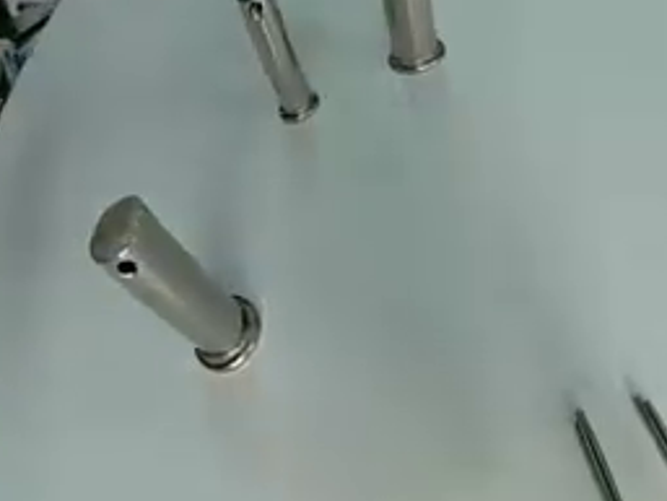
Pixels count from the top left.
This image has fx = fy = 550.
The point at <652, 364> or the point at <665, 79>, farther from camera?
The point at <665, 79>.

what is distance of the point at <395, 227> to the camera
7.4 inches.

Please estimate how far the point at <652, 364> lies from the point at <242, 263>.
5.7 inches.

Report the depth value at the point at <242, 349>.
7.1 inches.

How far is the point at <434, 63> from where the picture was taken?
9.0 inches.

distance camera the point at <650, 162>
6.6 inches.

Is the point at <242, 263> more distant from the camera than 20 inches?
No.

